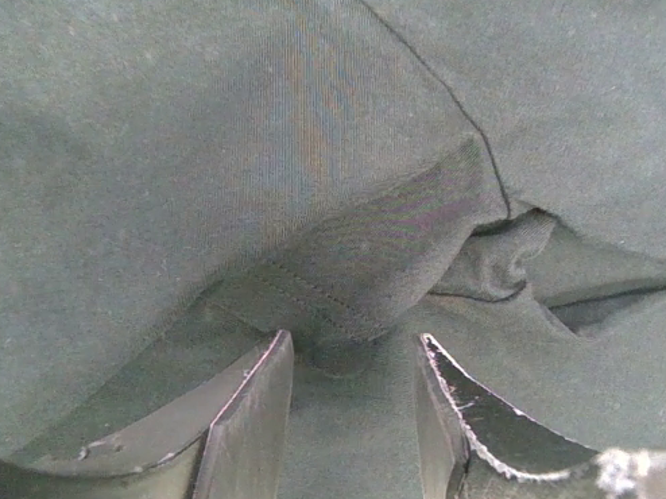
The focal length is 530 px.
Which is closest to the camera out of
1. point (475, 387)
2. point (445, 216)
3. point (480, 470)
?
point (480, 470)

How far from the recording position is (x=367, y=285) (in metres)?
0.166

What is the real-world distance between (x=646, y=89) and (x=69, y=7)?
6.90 inches

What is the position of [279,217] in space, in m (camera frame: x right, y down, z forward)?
(-0.015, -0.009, 0.155)

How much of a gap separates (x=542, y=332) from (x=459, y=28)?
0.103m

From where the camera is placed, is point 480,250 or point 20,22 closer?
point 20,22

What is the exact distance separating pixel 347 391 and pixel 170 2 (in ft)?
0.415

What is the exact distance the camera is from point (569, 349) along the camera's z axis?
7.29 inches

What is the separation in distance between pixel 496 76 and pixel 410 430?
12.4 centimetres

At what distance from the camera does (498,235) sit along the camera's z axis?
167mm

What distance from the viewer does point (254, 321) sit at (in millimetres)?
164

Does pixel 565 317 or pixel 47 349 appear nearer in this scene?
pixel 47 349

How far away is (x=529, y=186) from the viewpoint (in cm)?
16.8

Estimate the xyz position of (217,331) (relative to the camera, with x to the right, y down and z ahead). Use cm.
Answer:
(-3.5, 2.5, 16.5)

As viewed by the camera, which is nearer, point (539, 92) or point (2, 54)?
point (2, 54)

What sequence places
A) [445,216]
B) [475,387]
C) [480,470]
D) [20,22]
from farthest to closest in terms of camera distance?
[445,216]
[20,22]
[475,387]
[480,470]

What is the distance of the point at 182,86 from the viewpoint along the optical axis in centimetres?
14.7

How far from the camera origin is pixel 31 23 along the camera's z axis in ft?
0.453

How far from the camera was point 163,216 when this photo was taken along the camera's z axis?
0.151 meters

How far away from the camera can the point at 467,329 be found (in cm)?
17.8

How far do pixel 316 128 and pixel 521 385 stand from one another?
0.382 ft

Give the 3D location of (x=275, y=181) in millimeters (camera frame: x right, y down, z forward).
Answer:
(-16, -20, 154)

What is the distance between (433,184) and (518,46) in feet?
0.165
